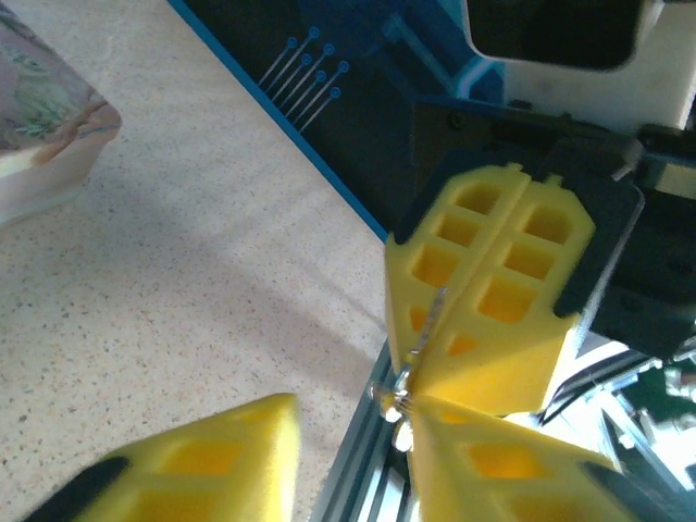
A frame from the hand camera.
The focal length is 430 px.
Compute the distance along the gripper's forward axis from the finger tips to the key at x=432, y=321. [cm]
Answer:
1.3 centimeters
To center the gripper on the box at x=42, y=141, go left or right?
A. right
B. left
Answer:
B. left
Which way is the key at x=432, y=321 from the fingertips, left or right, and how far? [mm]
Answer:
18 millimeters right
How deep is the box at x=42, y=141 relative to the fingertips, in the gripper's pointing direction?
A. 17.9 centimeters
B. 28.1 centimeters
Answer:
A. 17.9 centimeters
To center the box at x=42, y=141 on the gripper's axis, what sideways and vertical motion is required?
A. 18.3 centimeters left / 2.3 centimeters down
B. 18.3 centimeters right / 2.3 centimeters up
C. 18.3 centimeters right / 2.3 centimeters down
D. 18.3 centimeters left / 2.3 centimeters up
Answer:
D. 18.3 centimeters left / 2.3 centimeters up
